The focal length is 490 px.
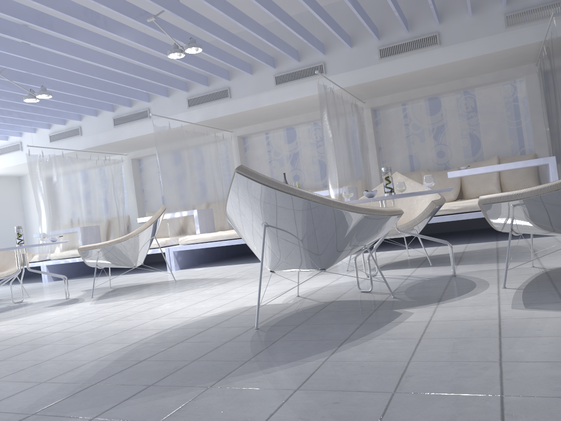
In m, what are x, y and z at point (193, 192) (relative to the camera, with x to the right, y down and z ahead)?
(-1.20, -0.25, 6.71)

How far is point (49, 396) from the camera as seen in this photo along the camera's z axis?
1618 mm

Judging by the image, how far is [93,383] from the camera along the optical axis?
5.59 ft

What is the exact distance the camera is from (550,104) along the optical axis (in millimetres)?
5250

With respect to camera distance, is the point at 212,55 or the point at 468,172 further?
the point at 212,55

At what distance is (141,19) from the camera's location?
4535mm

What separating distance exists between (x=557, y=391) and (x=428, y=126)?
6096 millimetres

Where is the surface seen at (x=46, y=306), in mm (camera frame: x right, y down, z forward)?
(-1975, 811, 4098)

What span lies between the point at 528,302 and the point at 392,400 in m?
1.14

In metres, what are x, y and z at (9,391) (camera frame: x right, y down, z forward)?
(-0.97, 0.65, 1.74)

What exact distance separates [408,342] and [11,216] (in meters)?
9.85

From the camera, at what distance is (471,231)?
6.13 metres

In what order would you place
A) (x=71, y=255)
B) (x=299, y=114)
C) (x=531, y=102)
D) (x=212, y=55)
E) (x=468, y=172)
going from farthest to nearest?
1. (x=299, y=114)
2. (x=71, y=255)
3. (x=531, y=102)
4. (x=212, y=55)
5. (x=468, y=172)

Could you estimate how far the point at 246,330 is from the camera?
2213 millimetres

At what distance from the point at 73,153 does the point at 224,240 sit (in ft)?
12.5

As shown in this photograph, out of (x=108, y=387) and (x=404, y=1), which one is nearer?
(x=108, y=387)

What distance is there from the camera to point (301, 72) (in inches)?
248

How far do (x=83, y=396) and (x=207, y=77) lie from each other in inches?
231

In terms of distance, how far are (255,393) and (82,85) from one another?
18.7ft

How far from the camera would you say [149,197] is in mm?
8870

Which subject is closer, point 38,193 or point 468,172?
point 468,172

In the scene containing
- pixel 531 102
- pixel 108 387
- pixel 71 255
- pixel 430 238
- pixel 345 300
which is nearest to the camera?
pixel 108 387

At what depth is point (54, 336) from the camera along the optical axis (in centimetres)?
269
